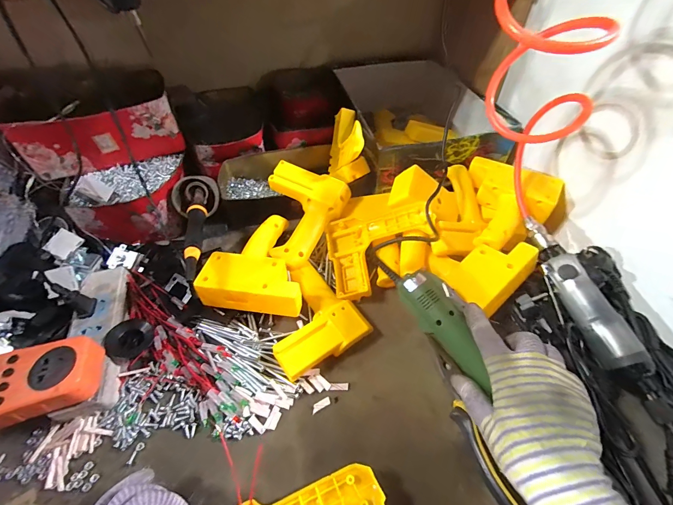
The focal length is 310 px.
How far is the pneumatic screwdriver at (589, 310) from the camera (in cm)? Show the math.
Edges: (524, 219), (642, 379)
Physical span across the line of sight: about 22.9 cm
Span in the image = sqrt((642 - 524)^2 + (379 - 219)^2) = 199 px
Distance = focal length * physical span / span in the image = 310 * 22.9 / 199 = 35.7 cm
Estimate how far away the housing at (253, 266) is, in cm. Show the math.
Edges: (193, 285), (299, 285)
Physical span across the line of sight: about 14.5 cm
Span in the image = 299 - 193 = 106 px
Distance = focal length * physical span / span in the image = 310 * 14.5 / 106 = 42.4 cm
